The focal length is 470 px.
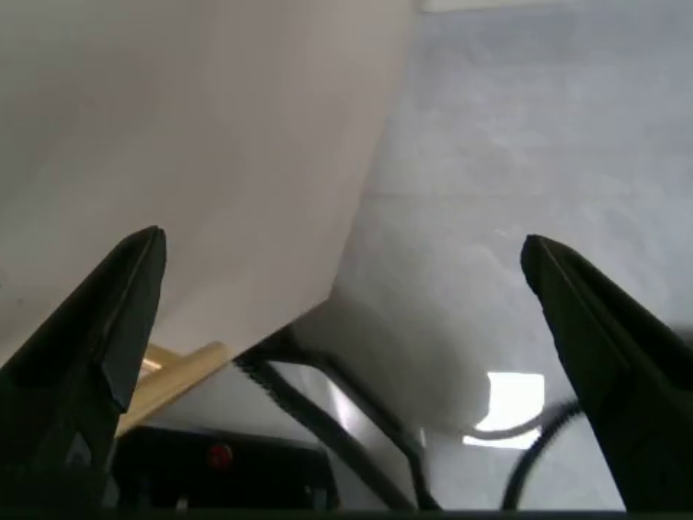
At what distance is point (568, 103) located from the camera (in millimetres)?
687

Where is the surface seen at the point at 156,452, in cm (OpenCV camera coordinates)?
(-21.2, 21.5, 51.5)

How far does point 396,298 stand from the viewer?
725mm

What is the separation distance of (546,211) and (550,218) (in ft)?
0.039

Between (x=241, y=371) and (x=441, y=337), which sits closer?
(x=241, y=371)

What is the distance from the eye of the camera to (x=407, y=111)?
2.335 feet

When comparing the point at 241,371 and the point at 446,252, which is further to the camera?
the point at 446,252

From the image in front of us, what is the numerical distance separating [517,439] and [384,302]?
11.18 inches

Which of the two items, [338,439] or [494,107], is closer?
[338,439]

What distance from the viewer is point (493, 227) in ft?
2.319

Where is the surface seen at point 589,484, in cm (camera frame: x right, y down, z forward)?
(35.4, 32.8, 71.8)

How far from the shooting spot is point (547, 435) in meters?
0.721

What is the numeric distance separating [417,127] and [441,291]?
244 mm

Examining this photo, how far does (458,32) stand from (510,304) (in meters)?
0.403

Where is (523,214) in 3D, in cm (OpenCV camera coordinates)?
(25.2, -6.6, 70.1)

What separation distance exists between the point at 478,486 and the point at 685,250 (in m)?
0.443

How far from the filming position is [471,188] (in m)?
0.707

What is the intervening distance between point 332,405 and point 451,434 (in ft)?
0.979

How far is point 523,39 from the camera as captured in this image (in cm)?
69.1

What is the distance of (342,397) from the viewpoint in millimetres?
517

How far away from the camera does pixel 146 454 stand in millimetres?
517
